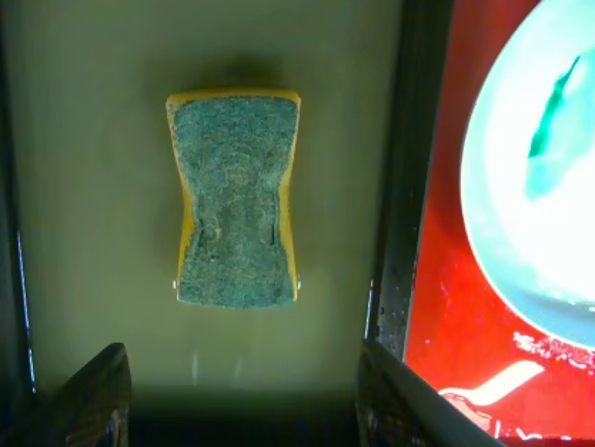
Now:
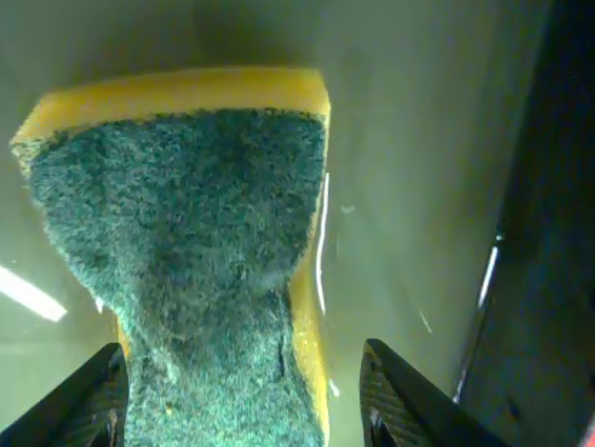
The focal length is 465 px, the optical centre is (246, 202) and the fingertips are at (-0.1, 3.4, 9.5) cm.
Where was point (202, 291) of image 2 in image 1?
[241, 175]
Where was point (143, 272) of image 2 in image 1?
[213, 168]
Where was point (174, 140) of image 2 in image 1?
[237, 105]
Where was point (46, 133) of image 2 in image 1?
[182, 100]
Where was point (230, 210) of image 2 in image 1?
[256, 140]
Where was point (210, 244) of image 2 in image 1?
[247, 153]
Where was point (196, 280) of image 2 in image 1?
[239, 169]
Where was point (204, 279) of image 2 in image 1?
[242, 169]
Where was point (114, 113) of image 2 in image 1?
[215, 97]
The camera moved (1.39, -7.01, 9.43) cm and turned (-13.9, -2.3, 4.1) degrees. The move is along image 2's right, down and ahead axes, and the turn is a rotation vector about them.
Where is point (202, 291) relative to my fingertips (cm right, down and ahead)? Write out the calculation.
Same point in image 1: (241, 175)
Lens distortion: small
Without the rotation = (241, 175) rotated by (13.9, 2.3, -4.1) degrees = (254, 58)
Shift in y = 58 - 291 = -233 px
Pixels from centre = 58 - 202 = -144 px
Depth = (focal length * move down - pixels from centre * move ahead) / shift = (465 * (-7.01) - (-144) * 9.43) / (-233) = (-3259.65 - (-1357.92)) / (-233) = -1901.73 / (-233) = 8.2 cm
Right of the camera = (x - centre x) * depth / focal length = (202 - 246) * 8.2 / 465 = -0.8 cm
Down from the camera = (y - centre y) * depth / focal length = (291 - 202) * 8.2 / 465 = 1.6 cm
From the fingertips = (right, down, depth) - fingertips = (-0.8, 1.6, 8.2) - (-0.1, 3.4, 9.5) = (-0.7, -1.8, -1.3) cm
Between the fingers? no
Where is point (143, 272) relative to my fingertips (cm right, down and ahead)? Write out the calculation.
Same point in image 1: (213, 168)
Lens distortion: small
Without the rotation = (213, 168) rotated by (13.9, 2.3, -4.1) degrees = (224, 52)
Shift in y = 52 - 272 = -220 px
Pixels from centre = 52 - 202 = -150 px
Depth = (focal length * move down - pixels from centre * move ahead) / shift = (465 * (-7.01) - (-150) * 9.43) / (-220) = (-3259.65 - (-1414.5)) / (-220) = -1845.15 / (-220) = 8.4 cm
Right of the camera = (x - centre x) * depth / focal length = (143 - 246) * 8.4 / 465 = -1.9 cm
Down from the camera = (y - centre y) * depth / focal length = (272 - 202) * 8.4 / 465 = 1.3 cm
From the fingertips = (right, down, depth) - fingertips = (-1.9, 1.3, 8.4) - (-0.1, 3.4, 9.5) = (-1.8, -2.1, -1.1) cm
Between the fingers? no
